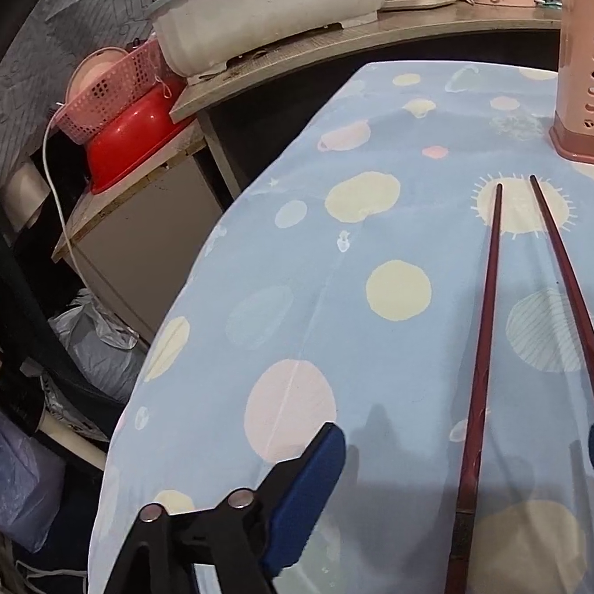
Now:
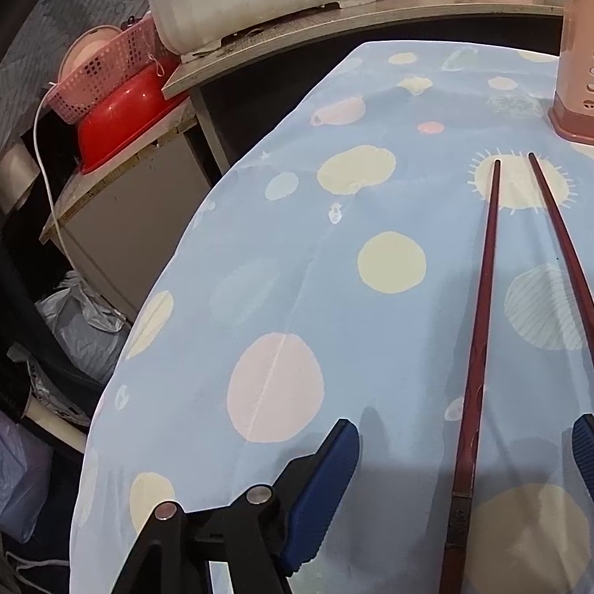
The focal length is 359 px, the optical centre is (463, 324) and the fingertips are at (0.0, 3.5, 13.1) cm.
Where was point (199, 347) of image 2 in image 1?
[216, 372]
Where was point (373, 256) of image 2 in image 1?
[380, 284]
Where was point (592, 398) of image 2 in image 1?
[590, 418]
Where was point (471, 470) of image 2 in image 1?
[474, 488]
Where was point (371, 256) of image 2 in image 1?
[378, 284]
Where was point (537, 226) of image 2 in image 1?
[538, 250]
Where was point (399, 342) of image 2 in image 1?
[406, 367]
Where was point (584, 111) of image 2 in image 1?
[584, 130]
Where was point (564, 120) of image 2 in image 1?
[564, 140]
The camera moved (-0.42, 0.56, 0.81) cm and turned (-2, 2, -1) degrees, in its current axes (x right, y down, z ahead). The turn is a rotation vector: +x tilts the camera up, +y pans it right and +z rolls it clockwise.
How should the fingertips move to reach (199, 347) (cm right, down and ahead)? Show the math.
In image 1: (216, 372)
Lens distortion: too large to triangulate
Depth: about 13.8 cm
Right of the camera: about -12.7 cm
Down from the camera: about 1.1 cm
Offset = (right, down, depth) - fingertips = (-12.7, 1.1, 13.8) - (0.0, 3.5, 13.1) = (-12.7, -2.4, 0.7) cm
Between the fingers? no
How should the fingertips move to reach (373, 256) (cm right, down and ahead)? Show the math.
In image 1: (380, 284)
Lens distortion: too large to triangulate
Depth: about 17.1 cm
Right of the camera: about -4.5 cm
Down from the camera: about -3.4 cm
Offset = (right, down, depth) - fingertips = (-4.5, -3.4, 17.1) - (0.0, 3.5, 13.1) = (-4.5, -6.9, 4.0) cm
Between the fingers? no
